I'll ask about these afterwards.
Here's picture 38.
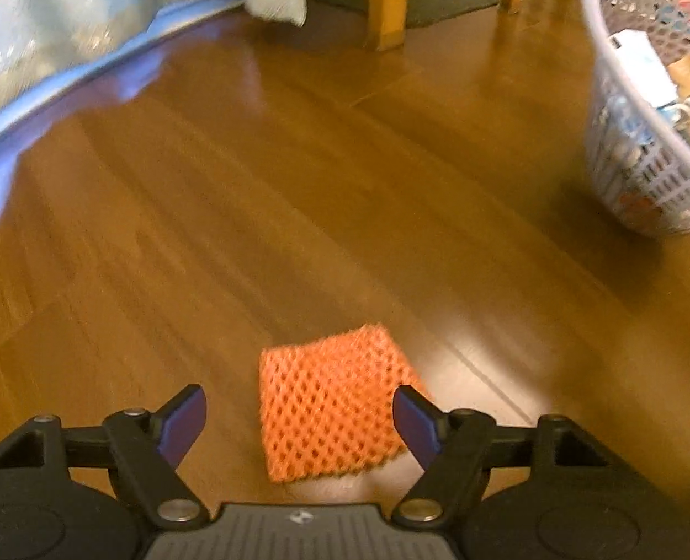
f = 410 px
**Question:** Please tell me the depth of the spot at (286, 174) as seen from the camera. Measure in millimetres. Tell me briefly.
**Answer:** The scene depth at the spot at (286, 174) is 373 millimeters.

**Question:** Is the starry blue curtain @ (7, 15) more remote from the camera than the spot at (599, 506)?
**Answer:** yes

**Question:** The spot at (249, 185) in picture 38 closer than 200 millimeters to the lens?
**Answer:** no

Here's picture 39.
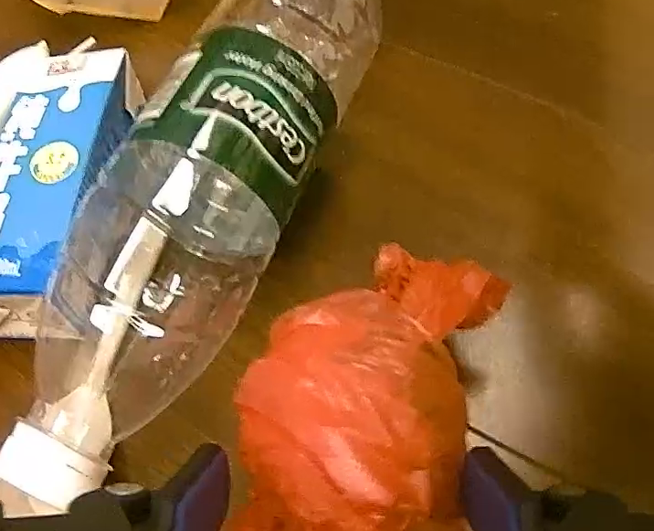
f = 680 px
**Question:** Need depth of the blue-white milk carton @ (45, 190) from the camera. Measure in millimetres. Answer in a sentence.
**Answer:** Along the camera's viewing axis, the blue-white milk carton @ (45, 190) is 244 millimeters out.

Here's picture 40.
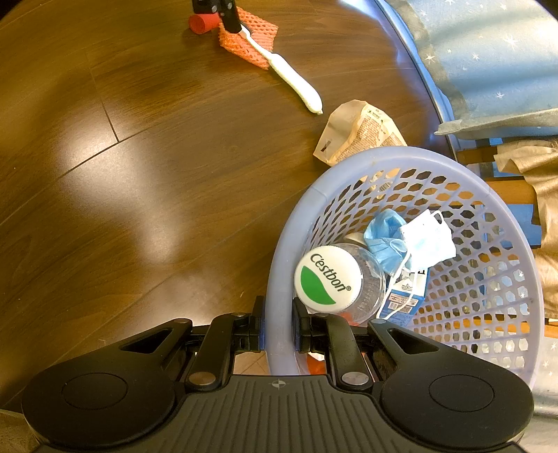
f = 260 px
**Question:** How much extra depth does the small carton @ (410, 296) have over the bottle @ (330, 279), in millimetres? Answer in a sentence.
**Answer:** From the viewpoint, the small carton @ (410, 296) is farther than the bottle @ (330, 279) by approximately 94 millimeters.

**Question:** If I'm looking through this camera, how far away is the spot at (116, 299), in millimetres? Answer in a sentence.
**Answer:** The distance between the lens and the spot at (116, 299) is 196 millimeters.

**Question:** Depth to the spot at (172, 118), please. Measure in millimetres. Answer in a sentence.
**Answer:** In this image, the depth of the spot at (172, 118) is roughly 226 millimeters.

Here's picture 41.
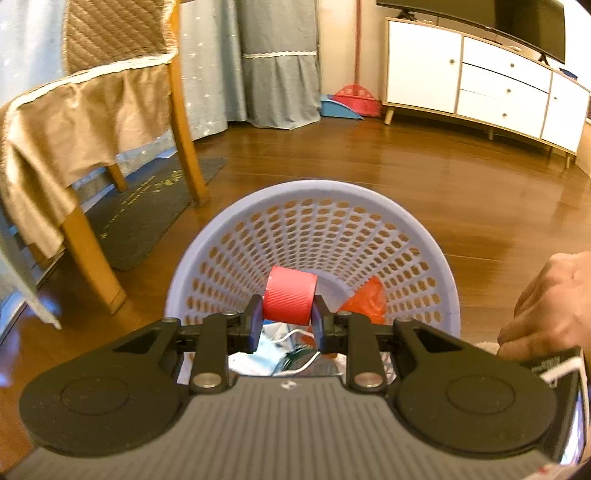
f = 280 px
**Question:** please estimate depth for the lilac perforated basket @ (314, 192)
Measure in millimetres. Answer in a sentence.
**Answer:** Measured from the camera, the lilac perforated basket @ (314, 192) is 222 millimeters away.

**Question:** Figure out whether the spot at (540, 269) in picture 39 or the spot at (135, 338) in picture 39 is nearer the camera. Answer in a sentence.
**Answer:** In the depth comparison of the spot at (135, 338) in picture 39 and the spot at (540, 269) in picture 39, the closer one is the spot at (135, 338) in picture 39.

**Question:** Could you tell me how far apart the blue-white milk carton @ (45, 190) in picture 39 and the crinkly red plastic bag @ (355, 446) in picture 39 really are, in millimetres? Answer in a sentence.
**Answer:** The crinkly red plastic bag @ (355, 446) in picture 39 lies at a distance from the blue-white milk carton @ (45, 190) in picture 39 of about 167 millimeters.

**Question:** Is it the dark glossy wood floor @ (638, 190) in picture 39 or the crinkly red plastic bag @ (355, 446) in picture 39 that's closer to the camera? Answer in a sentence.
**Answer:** The nearer to the camera, of the dark glossy wood floor @ (638, 190) in picture 39 and the crinkly red plastic bag @ (355, 446) in picture 39, is the crinkly red plastic bag.

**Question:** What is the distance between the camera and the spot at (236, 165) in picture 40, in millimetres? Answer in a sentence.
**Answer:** The scene depth at the spot at (236, 165) in picture 40 is 262 millimeters.

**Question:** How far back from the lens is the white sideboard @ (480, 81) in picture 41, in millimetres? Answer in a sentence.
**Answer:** Seen from the camera, the white sideboard @ (480, 81) in picture 41 lies at a depth of 964 millimeters.

